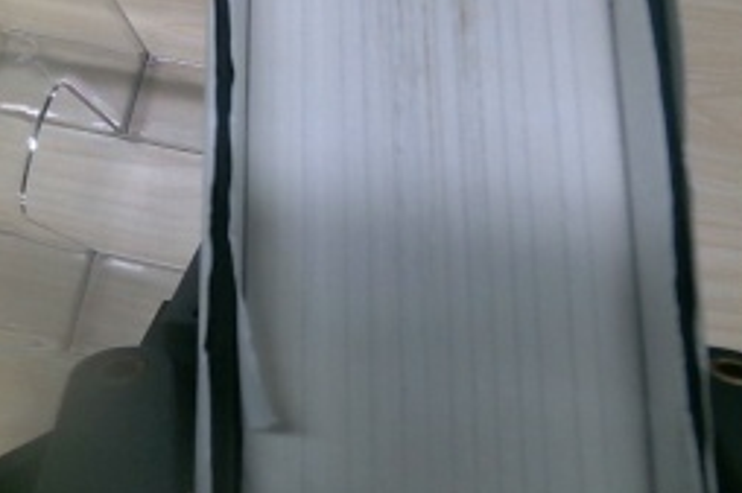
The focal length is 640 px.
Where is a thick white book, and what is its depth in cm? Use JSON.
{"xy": [451, 418], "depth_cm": 6.5}
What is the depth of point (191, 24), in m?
0.30
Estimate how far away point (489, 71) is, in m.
0.07
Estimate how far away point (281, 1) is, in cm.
7.1
